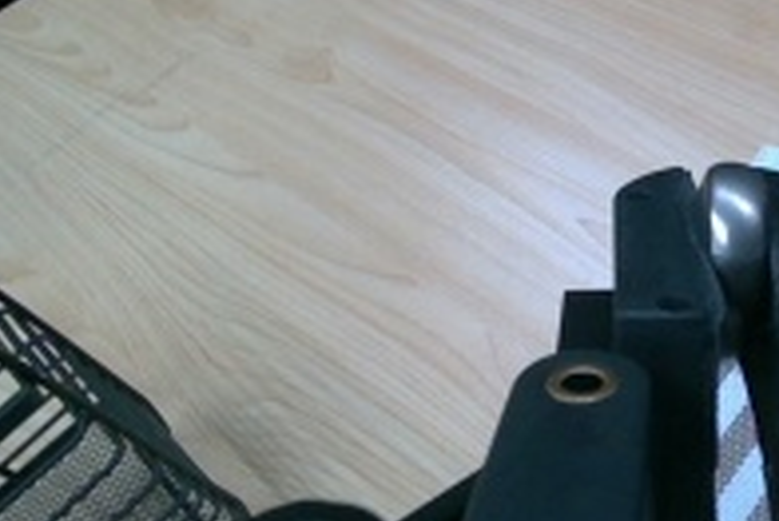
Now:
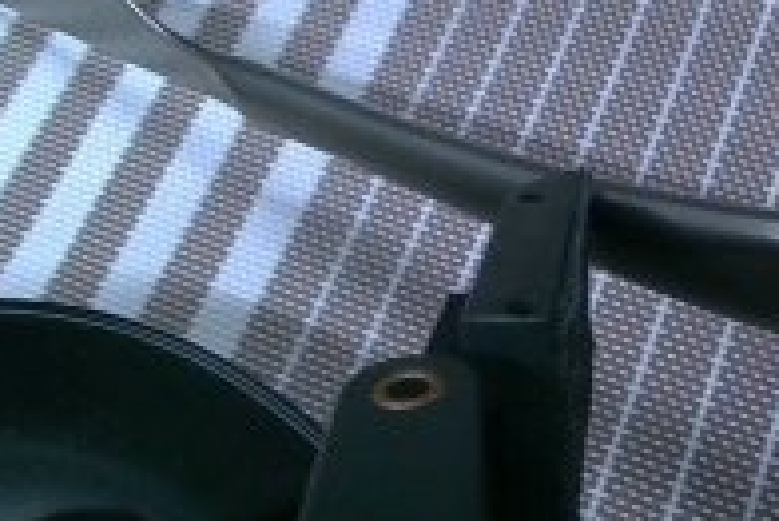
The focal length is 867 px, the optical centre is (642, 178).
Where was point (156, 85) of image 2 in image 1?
out of view
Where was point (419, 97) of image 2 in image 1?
out of view
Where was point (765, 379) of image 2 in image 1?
out of view
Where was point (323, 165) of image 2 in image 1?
out of view
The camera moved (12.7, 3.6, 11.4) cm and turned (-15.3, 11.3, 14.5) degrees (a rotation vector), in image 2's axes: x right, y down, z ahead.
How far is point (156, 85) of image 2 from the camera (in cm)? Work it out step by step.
Match in image 1: out of view, so can't triangulate
Depth ≈ 18.9 cm
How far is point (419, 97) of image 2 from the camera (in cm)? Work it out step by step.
Match in image 1: out of view, so can't triangulate
Depth ≈ 18.1 cm
